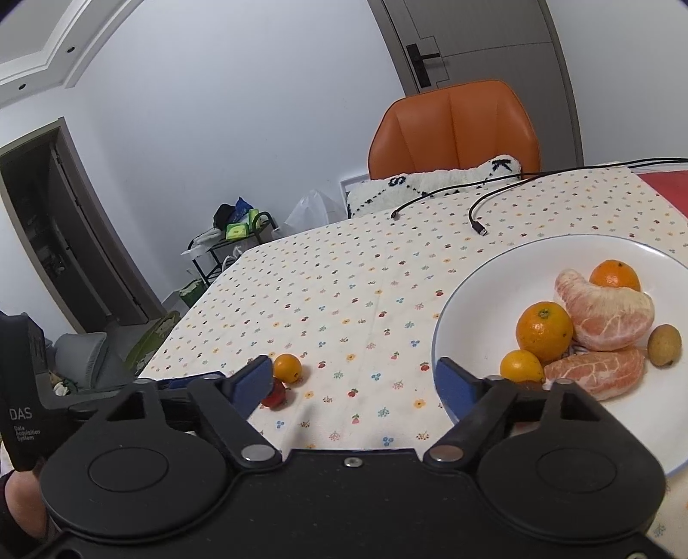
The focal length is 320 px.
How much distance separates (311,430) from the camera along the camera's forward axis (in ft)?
0.699

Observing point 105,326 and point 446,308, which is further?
point 105,326

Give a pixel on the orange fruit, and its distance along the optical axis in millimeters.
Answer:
(287, 367), 254 millimeters

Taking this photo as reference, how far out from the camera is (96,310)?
2734mm

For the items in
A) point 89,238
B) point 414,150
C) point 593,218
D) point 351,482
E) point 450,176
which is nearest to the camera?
point 351,482

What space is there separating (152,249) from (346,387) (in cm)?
275.9

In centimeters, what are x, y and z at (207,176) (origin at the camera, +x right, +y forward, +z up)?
(-96.8, 188.0, 71.0)

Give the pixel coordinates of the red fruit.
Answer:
(275,395)

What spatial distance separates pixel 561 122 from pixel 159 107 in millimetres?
2437

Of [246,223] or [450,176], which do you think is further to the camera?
[246,223]

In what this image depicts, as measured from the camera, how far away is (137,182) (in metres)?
1.986

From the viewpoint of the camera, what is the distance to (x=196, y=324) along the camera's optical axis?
16.83 inches

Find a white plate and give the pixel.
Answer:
[481, 275]

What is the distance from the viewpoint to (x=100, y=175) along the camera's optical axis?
1.947m

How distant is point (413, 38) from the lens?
3.965 ft

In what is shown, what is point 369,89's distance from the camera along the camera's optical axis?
1426mm

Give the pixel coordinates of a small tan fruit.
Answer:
(664,345)

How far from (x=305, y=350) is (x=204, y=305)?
0.264m

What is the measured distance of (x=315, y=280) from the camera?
401 mm

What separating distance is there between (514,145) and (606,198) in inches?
15.10

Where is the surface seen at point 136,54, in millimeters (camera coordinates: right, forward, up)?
(-1485, 1380, 1570)
